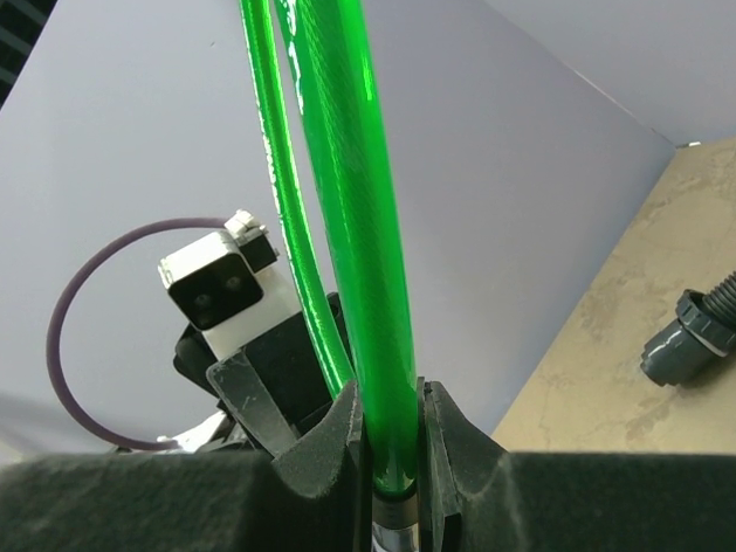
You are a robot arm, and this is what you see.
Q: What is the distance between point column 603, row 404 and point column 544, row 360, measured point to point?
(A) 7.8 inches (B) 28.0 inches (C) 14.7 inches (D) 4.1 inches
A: A
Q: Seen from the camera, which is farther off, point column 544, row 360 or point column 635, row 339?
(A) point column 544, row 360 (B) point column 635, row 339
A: A
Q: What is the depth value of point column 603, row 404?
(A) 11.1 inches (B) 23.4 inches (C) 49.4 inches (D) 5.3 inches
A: B
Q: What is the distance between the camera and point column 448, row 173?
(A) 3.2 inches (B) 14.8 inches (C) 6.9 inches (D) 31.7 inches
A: D
